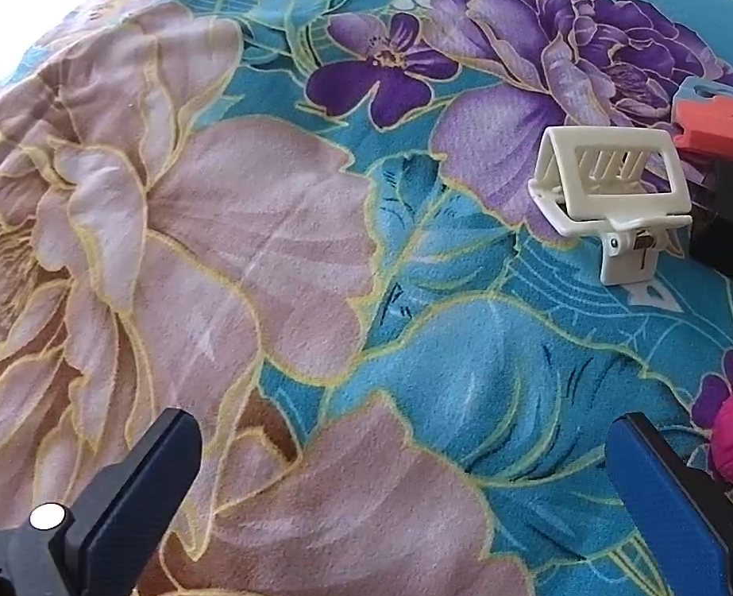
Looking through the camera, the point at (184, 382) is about 140 millimeters away.
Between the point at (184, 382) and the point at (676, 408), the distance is 152 millimeters.
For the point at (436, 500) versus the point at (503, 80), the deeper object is the point at (503, 80).
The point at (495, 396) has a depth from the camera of 133 millimeters.
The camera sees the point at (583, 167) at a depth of 140 millimeters.
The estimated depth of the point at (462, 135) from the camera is 181 millimeters.
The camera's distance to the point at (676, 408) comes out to 128 millimeters.
